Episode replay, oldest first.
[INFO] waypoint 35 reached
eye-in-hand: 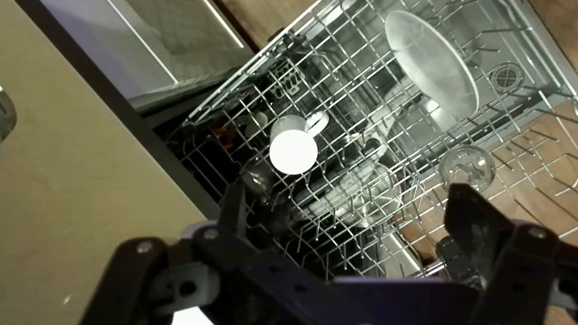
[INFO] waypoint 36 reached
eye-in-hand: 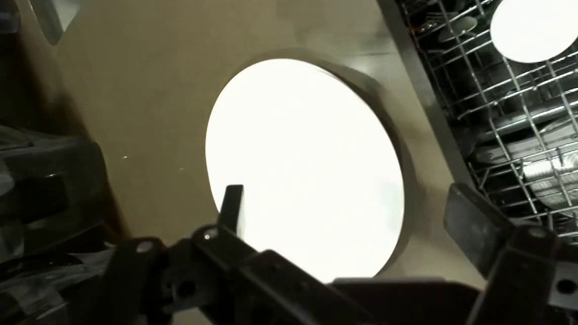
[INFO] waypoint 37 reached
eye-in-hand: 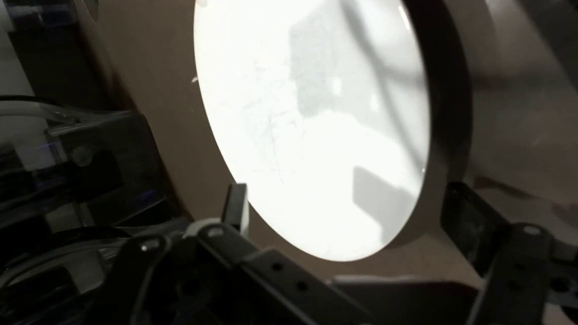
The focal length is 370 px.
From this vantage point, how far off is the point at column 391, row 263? 232mm
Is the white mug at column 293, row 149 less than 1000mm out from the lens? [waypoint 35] yes
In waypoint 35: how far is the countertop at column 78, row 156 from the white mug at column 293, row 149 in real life 321mm
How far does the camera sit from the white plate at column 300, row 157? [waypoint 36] 321mm
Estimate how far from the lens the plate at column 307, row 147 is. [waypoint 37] 231mm
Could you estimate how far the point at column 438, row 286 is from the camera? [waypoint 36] 96mm
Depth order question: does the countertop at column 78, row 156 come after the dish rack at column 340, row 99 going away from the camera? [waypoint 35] no
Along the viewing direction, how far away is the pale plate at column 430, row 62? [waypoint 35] 562mm
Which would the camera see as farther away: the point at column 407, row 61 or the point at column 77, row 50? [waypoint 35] the point at column 407, row 61
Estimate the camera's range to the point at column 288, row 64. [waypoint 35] 729mm
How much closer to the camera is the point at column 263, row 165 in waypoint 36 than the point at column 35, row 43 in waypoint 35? 57mm
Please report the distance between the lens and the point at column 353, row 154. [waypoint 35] 738mm
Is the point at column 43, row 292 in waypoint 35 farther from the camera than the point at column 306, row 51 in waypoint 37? yes
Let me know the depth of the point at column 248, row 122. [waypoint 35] 751mm
